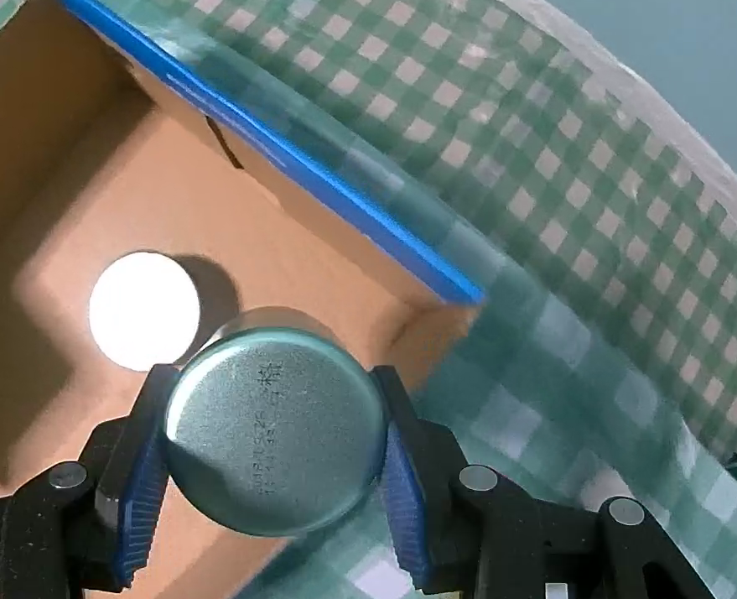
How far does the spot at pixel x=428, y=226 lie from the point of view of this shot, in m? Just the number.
0.282

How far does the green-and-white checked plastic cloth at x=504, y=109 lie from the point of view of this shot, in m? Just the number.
0.633

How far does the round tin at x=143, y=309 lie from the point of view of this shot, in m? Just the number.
0.237

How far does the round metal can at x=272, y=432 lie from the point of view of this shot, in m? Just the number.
0.094

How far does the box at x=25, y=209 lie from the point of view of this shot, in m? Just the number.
0.261

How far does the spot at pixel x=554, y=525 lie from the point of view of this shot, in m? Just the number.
0.076

